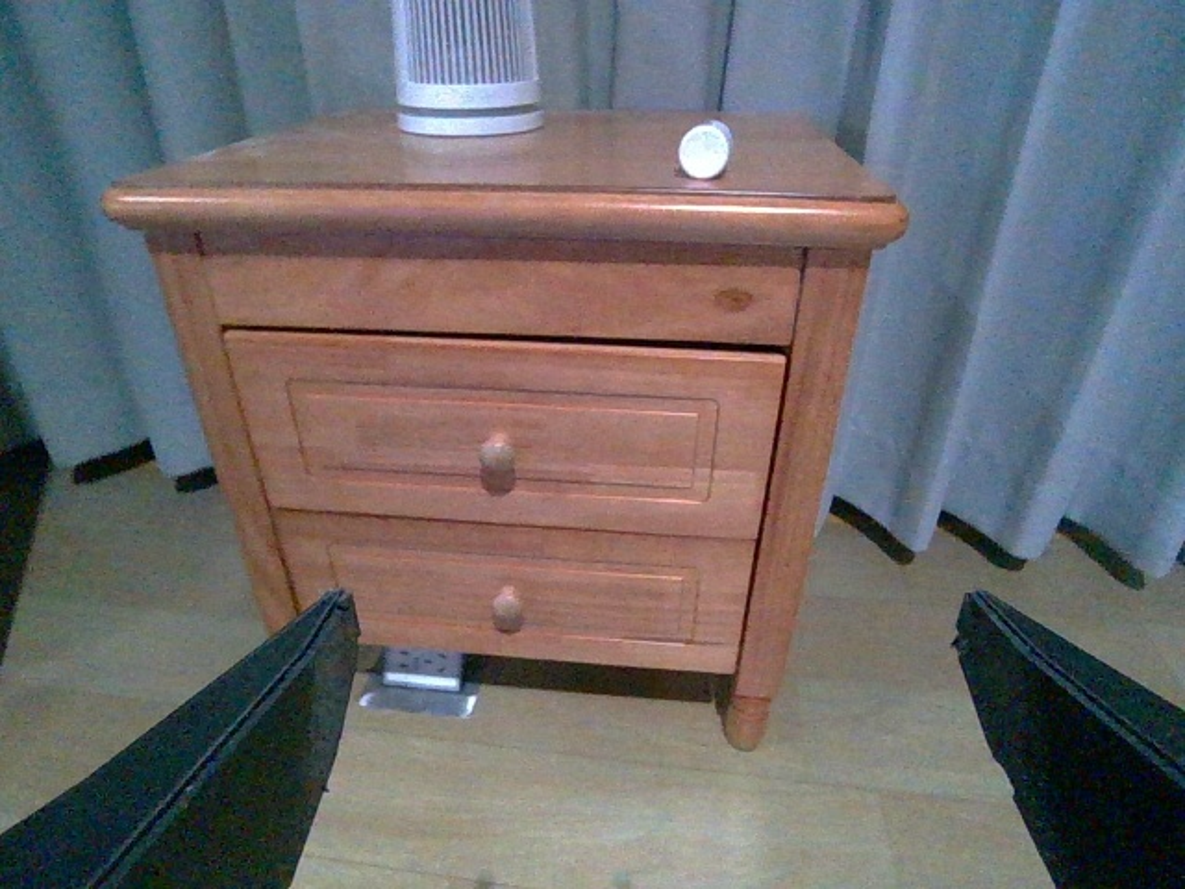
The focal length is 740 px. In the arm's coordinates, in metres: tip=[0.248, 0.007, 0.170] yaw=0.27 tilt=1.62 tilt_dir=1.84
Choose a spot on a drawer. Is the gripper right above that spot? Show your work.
Drawer: pixel (502, 436)
Spot straight below the gripper: below the image
Gap right in the image ≈ -0.076 m
Gap up in the image ≈ 0.378 m
Image right, in the arm's axes = (cos(yaw), sin(yaw)) = (cos(0.27), sin(0.27)) = (0.964, 0.267)
Image up, in the arm's axes = (-sin(yaw), cos(yaw)) = (-0.267, 0.964)
Move = gap right * image right + gap up * image up = -0.076 * (0.964, 0.267) + 0.378 * (-0.267, 0.964) = (-0.174, 0.344) m
Goal = tip + move = (0.248, 0.007) + (-0.174, 0.344) = (0.074, 0.351) m
Distance to move = sqrt((-0.174)^2 + 0.344^2) = 0.386 m
Lined up (within 0.02 m)? 0.386 >= 0.02, so no
